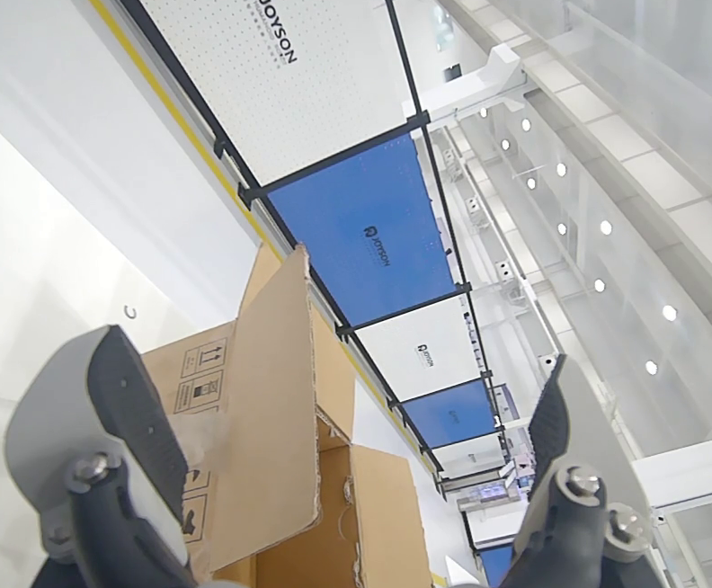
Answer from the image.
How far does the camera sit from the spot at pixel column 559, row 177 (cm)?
731.2 cm.

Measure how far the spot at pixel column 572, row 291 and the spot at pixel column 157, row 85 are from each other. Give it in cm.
693.3 cm.

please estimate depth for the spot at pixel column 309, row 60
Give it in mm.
2294 mm.

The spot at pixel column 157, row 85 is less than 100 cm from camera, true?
No.

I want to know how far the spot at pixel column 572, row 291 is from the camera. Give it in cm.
727.1 cm.

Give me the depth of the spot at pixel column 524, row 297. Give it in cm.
678.8 cm.

